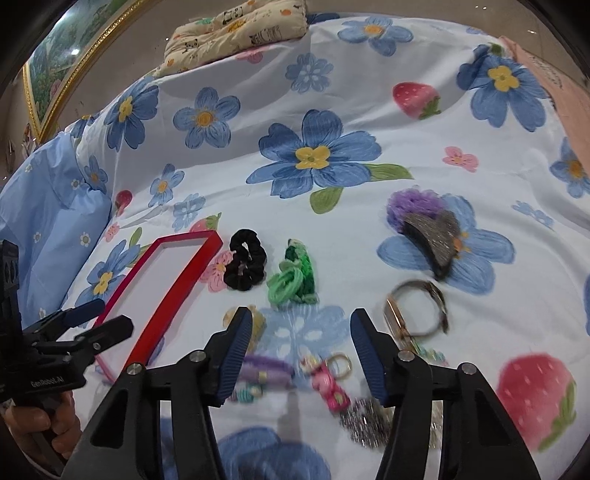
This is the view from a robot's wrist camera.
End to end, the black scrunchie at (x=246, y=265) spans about 82mm.
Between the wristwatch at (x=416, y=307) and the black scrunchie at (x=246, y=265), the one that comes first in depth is the wristwatch.
